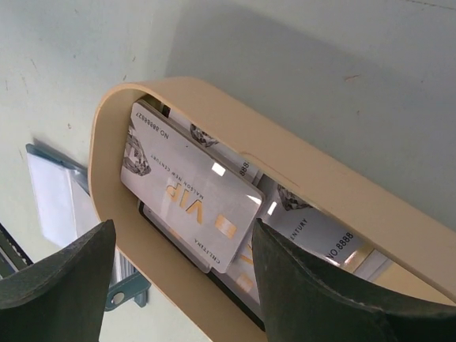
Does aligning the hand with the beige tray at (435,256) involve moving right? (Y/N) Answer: Y
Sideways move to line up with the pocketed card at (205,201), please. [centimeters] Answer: Right 1.1cm
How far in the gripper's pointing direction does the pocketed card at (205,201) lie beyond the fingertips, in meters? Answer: 0.018m
